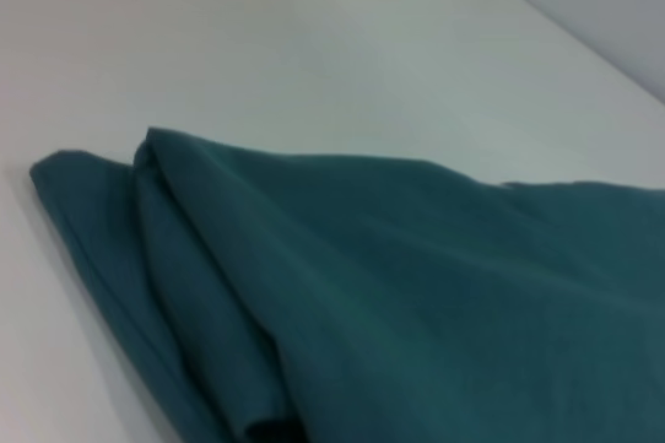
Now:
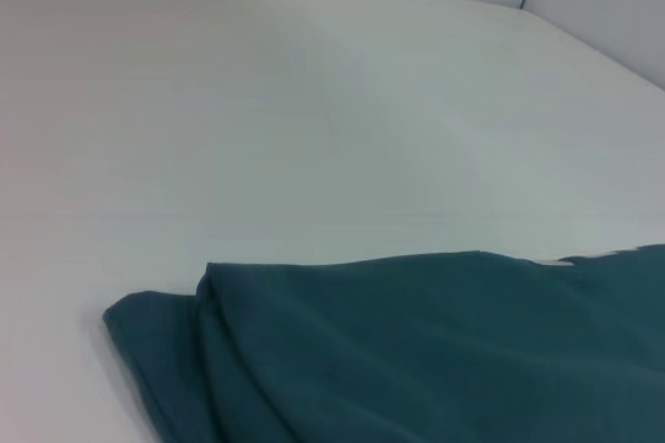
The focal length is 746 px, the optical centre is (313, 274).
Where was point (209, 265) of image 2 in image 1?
[150, 131]
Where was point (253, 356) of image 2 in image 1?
[191, 218]
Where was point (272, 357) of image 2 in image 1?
[212, 221]
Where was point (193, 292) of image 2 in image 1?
[128, 160]
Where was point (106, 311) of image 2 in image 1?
[33, 165]
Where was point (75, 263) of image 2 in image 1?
[2, 119]
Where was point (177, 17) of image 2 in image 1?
out of view
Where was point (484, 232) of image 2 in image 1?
[428, 149]
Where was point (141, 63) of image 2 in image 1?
out of view
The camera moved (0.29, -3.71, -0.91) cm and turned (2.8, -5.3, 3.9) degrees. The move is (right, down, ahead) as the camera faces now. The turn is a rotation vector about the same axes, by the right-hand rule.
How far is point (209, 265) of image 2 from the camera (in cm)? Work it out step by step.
Match in image 1: (150, 131)
Lens distortion: small
Corrected for the turn = (150, 131) rotated by (-2.8, 5.3, -3.9) degrees = (214, 179)
Parallax in y = 179 − 265 = -86 px
Pixels from centre = 179 − 274 = -95 px
Depth = (focal length × move down − pixels from centre × move ahead) / parallax = (746 × (-3.71) − (-95) × (-0.91)) / (-86) = (-2767.66 − 86.45) / (-86) = -2854.11 / (-86) = 33.2 cm
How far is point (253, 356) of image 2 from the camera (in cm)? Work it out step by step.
Match in image 1: (191, 218)
Lens distortion: small
Corrected for the turn = (191, 218) rotated by (-2.8, 5.3, -3.9) degrees = (259, 261)
Parallax in y = 261 − 356 = -95 px
Pixels from centre = 261 − 274 = -13 px
Depth = (focal length × move down − pixels from centre × move ahead) / parallax = (746 × (-3.71) − (-13) × (-0.91)) / (-95) = (-2767.66 − 11.83) / (-95) = -2779.49 / (-95) = 29.3 cm
